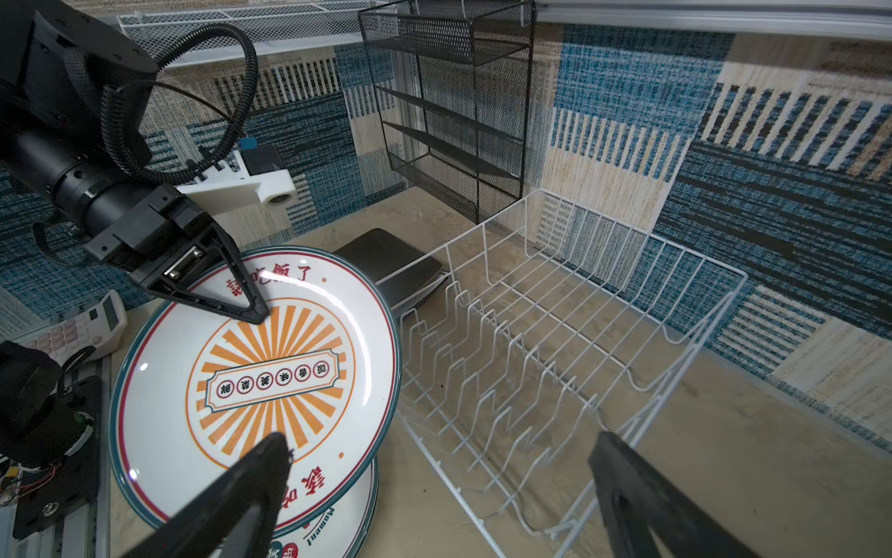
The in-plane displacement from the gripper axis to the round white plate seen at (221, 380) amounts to 7 inches to the left and 4 inches down.
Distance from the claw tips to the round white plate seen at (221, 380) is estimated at 9 inches.
